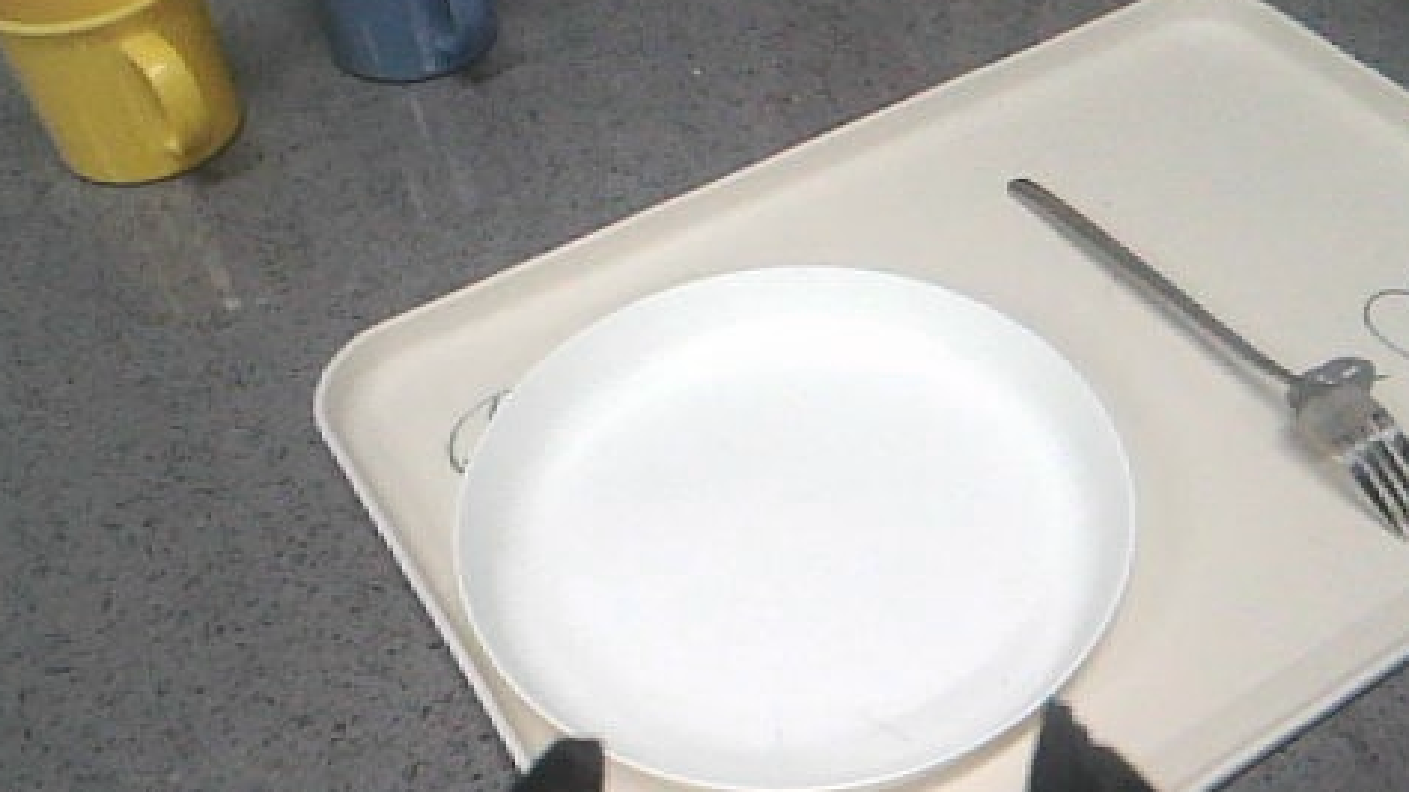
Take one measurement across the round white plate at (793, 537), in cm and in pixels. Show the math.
Physical size ~ 18.1 cm
Edge pixels: (460, 532), (1133, 532)
Apparent size = 1133 - 460 = 673 px
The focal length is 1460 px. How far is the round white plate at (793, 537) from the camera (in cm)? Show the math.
Depth = focal length * physical size / apparent size = 1460 * 18.1 / 673 = 39.3 cm
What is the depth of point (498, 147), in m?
0.54
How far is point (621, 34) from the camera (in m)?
0.58
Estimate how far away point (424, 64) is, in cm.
56.1
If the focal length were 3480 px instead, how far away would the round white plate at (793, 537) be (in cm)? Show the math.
Depth = focal length * physical size / apparent size = 3480 * 18.1 / 673 = 93.6 cm
